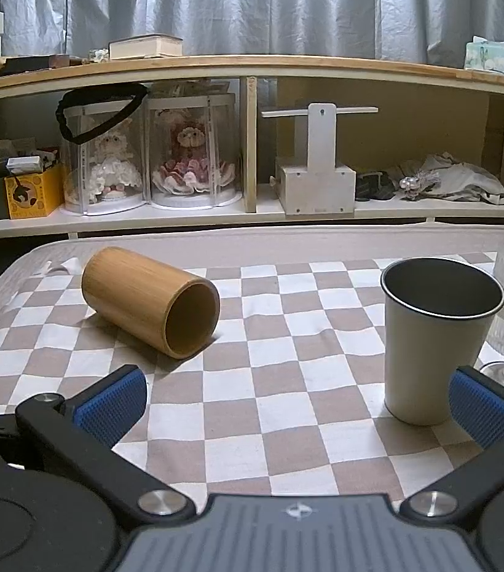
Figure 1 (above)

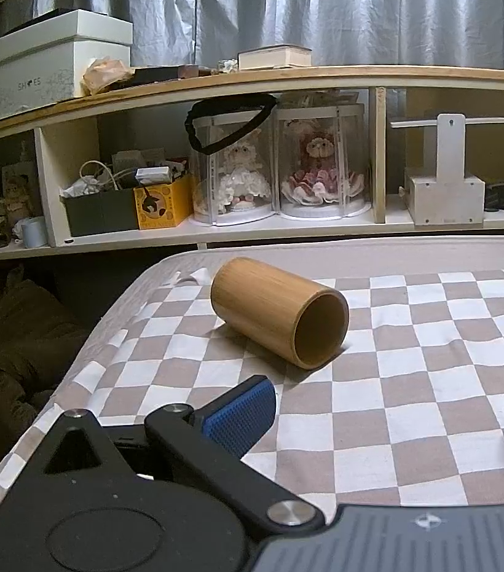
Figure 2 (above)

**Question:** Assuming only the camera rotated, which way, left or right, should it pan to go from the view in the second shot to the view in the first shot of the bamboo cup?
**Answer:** right

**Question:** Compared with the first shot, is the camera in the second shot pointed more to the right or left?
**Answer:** left

